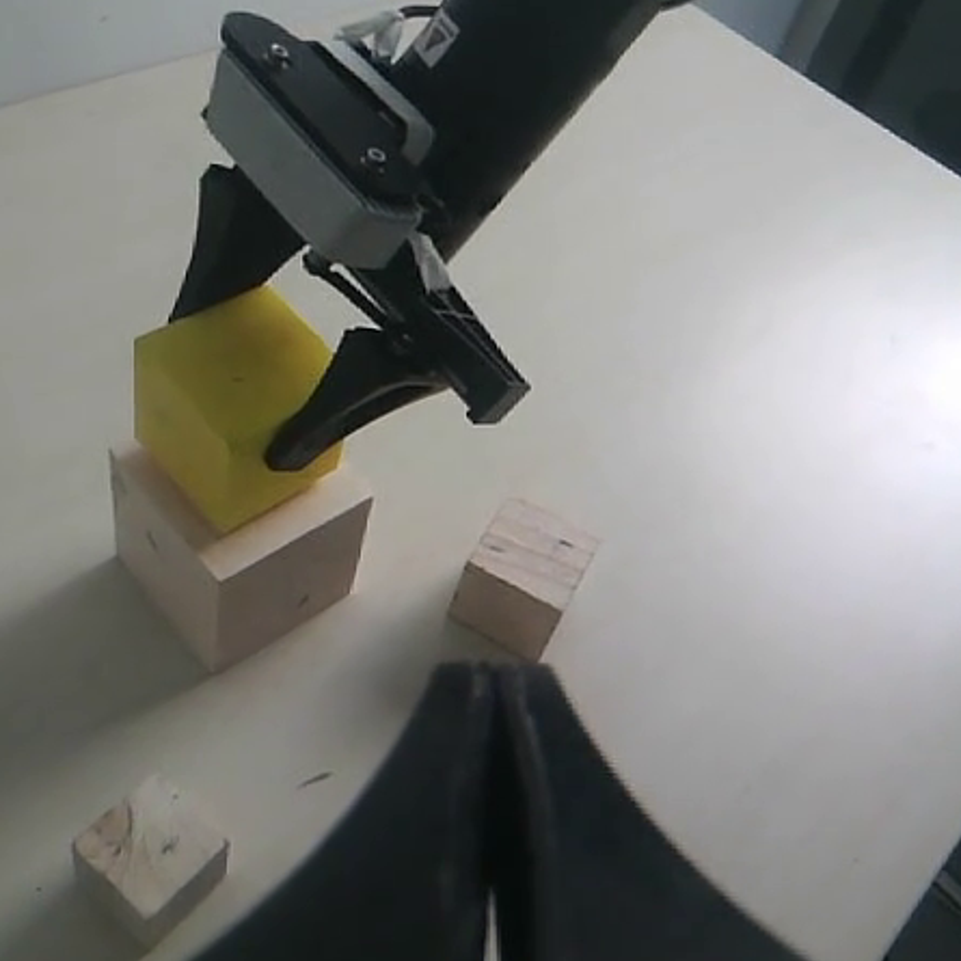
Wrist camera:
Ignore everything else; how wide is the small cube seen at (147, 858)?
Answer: 4.6 centimetres
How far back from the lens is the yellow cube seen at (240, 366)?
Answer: 39.6 centimetres
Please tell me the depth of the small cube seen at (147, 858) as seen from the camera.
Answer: 37.6 centimetres
